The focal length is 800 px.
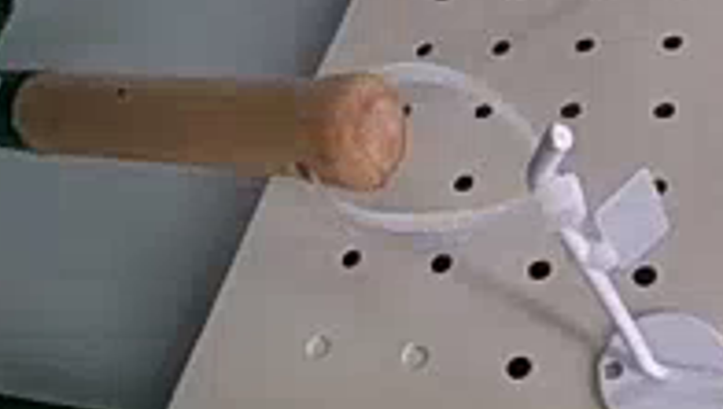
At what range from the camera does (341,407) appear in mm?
214

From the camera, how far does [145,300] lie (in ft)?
0.998

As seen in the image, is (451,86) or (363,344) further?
(451,86)

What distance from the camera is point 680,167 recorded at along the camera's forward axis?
0.217m

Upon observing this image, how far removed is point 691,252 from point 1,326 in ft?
0.828

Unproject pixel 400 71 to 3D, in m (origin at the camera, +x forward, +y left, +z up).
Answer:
(0.282, -0.014, 0.047)

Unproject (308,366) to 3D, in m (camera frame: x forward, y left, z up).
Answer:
(0.225, 0.014, -0.045)

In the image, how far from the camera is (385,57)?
290mm

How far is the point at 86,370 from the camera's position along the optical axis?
294 millimetres

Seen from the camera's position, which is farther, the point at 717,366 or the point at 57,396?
the point at 57,396

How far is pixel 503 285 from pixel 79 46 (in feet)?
0.952

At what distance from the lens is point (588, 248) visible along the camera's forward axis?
0.137 metres

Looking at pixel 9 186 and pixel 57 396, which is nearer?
pixel 57 396

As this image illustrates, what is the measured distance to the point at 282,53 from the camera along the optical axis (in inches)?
14.19

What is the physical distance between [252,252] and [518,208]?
85 millimetres

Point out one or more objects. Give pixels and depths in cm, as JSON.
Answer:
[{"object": "handle", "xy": [186, 119], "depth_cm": 15.0}, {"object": "hook", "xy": [573, 211], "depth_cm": 12.3}]

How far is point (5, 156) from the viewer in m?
0.388

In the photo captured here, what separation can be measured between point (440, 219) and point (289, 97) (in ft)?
0.357
